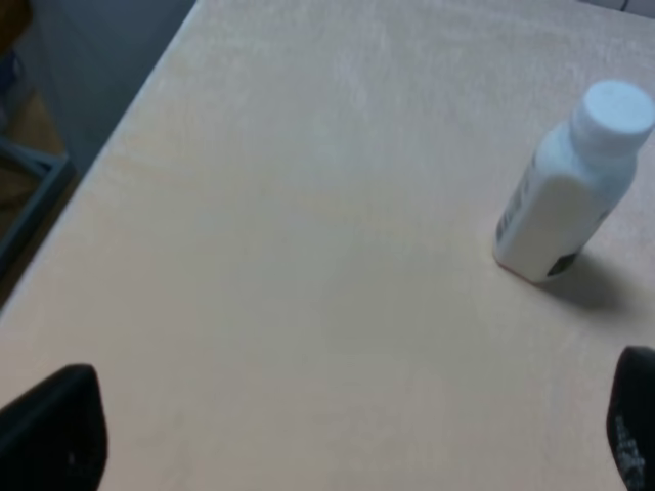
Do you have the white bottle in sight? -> Yes
